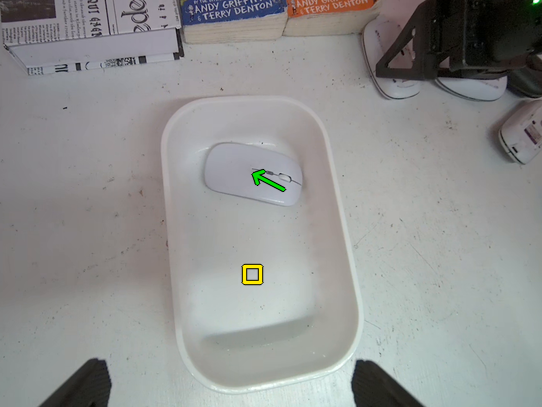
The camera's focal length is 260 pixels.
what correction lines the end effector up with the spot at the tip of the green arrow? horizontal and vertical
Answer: right: 0.016 m, then up: 0.010 m
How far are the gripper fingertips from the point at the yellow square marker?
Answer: 0.189 m
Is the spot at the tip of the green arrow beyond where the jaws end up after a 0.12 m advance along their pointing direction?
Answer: yep
